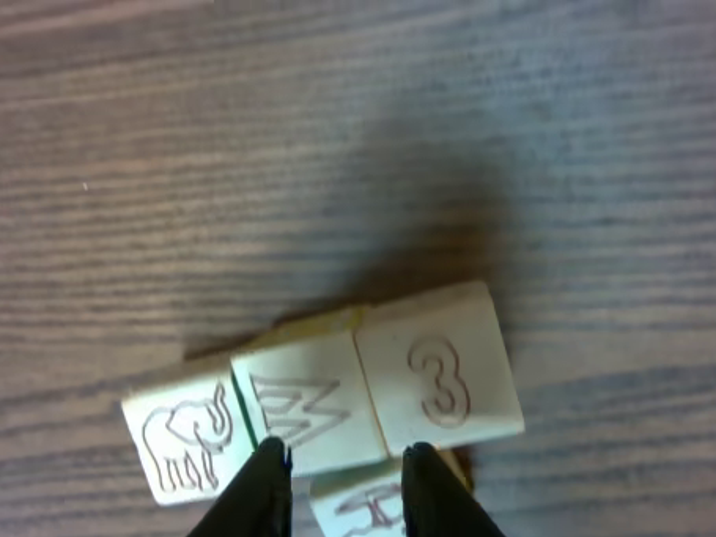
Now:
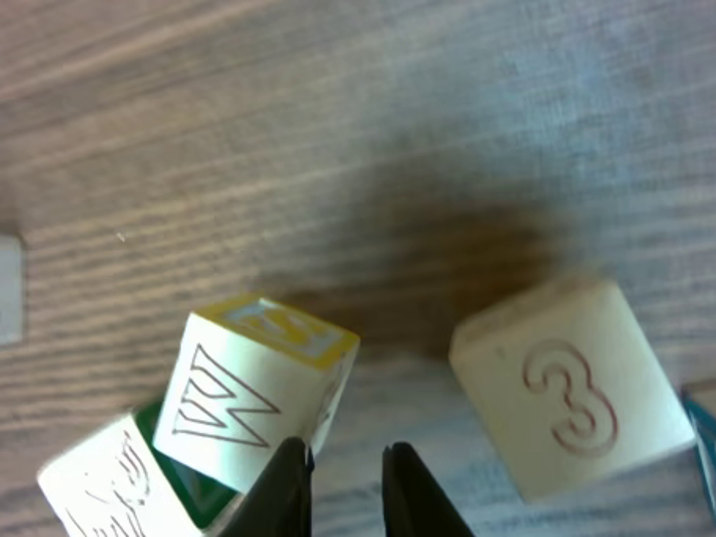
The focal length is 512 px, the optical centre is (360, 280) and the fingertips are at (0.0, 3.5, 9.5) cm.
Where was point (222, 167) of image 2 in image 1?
[183, 136]
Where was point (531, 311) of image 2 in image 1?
[429, 307]
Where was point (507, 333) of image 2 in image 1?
[403, 322]
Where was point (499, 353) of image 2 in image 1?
[394, 337]
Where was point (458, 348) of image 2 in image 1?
[366, 326]
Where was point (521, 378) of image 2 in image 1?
[406, 359]
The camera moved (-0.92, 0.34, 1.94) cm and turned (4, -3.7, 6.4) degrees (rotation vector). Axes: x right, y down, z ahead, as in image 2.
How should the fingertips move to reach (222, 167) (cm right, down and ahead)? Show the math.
Match in image 1: (183, 136)
Lens distortion: small
Without the rotation = (183, 136) rotated by (-4, 3.7, -6.4) degrees = (209, 194)
Parallax in y = 194 − 167 = 27 px
Pixels from centre = 194 − 280 = -86 px
Depth = (focal length × move down − pixels from centre × move ahead) ÷ parallax = (512 × 0.34 − (-86) × 1.94) ÷ 27 = (174.08 − (-166.84)) ÷ 27 = 340.92 ÷ 27 = 12.6 cm
Right of the camera = (x − centre x) × depth ÷ focal length = (222 − 360) × 12.6 ÷ 512 = -3.4 cm
Down from the camera = (y − centre y) × depth ÷ focal length = (167 − 280) × 12.6 ÷ 512 = -2.8 cm
Offset = (right, down, depth) − fingertips = (-3.4, -2.8, 12.6) − (0.0, 3.5, 9.5) = (-3.4, -6.3, 3.1) cm
Between the fingers? no
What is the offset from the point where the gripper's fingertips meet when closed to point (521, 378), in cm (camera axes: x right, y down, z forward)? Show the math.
Match in image 1: (406, 359)
Lens distortion: small
Without the rotation = (406, 359) rotated by (-4, 3.7, -6.4) degrees = (451, 389)
Parallax in x = 451 − 521 = -70 px
Pixels from centre = 451 − 360 = 91 px
Depth = (focal length × move right − pixels from centre × move ahead) ÷ parallax = (512 × (-0.92) − 91 × 1.94) ÷ (-70) = (-471.04 − 176.54) ÷ (-70) = -647.58 ÷ (-70) = 9.3 cm
Right of the camera = (x − centre x) × depth ÷ focal length = (521 − 360) × 9.3 ÷ 512 = 2.9 cm
Down from the camera = (y − centre y) × depth ÷ focal length = (378 − 280) × 9.3 ÷ 512 = 1.8 cm
Offset = (right, down, depth) − fingertips = (2.9, 1.8, 9.3) − (0.0, 3.5, 9.5) = (2.9, -1.7, -0.2) cm
Between the fingers? maybe
